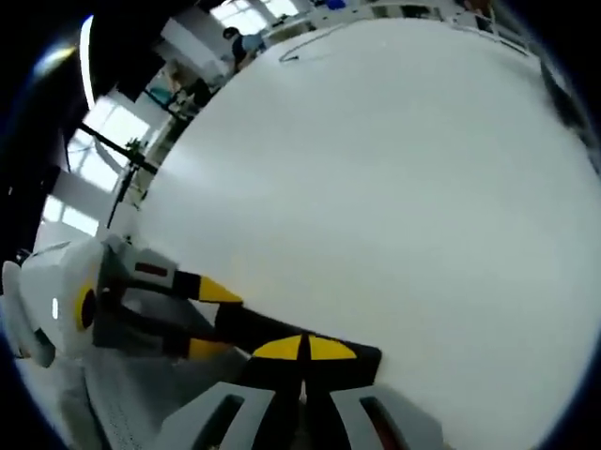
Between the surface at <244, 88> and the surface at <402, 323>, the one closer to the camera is the surface at <402, 323>.
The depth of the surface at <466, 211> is 11.2 cm.
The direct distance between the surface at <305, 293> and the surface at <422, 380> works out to 11.2 cm.
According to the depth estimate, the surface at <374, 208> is 15.0 cm from the camera.
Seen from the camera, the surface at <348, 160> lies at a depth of 17.8 cm.
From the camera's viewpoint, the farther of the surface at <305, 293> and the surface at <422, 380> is the surface at <305, 293>.
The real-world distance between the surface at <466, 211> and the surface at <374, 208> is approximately 7.7 cm.
